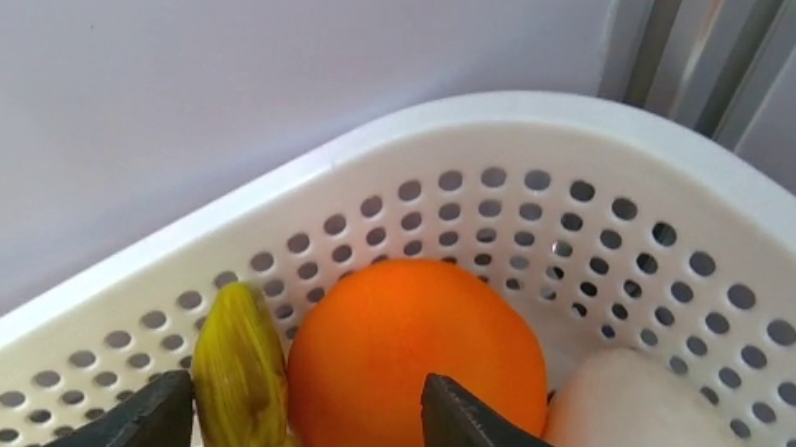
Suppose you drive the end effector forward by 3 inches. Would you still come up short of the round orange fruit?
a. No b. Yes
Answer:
a
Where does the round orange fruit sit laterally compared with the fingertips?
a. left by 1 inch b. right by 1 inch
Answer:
b
